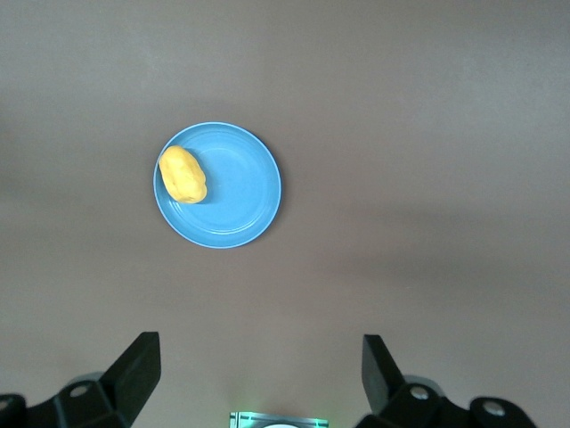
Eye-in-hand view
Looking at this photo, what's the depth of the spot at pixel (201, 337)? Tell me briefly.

The depth is 63.5 cm.

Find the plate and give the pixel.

(236, 193)

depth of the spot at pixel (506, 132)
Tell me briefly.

Looks like 52.2 cm.

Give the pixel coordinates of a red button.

This photo doesn't show any red button.

